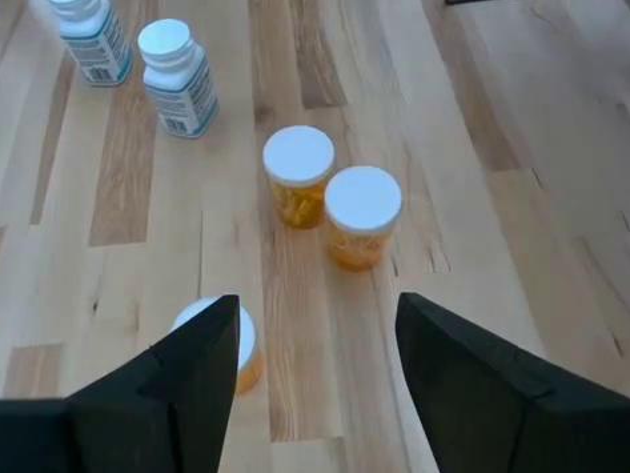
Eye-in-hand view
Give the range difference of point column 241, row 40 relative to point column 574, row 263.
119 millimeters
Estimate the camera's range to point column 213, row 352.
77 millimeters
Is point column 236, row 253 less than 200 millimeters from the camera?
no
Measure the straight-line distance from point column 121, row 327 to point column 241, row 40.
301 millimeters
Please report the distance between the lens and point column 121, row 327.
291 millimeters
Tell me how far into the scene point column 606, row 176 sits, measured from the camera.
346 millimeters
